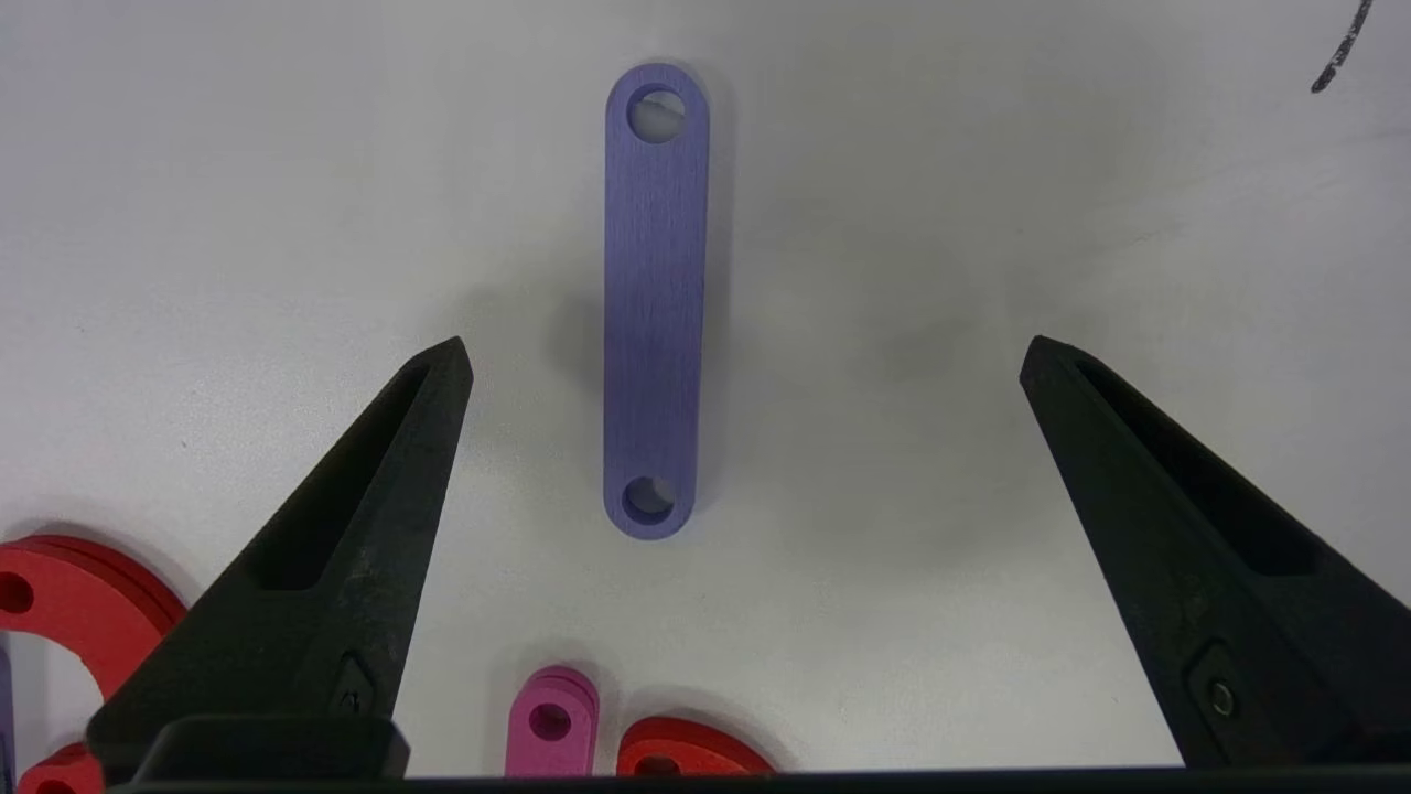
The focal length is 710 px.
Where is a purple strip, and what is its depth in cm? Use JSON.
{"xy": [654, 235], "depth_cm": 13.0}
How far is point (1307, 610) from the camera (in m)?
0.069
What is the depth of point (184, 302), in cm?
14.6
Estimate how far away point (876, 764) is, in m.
0.155
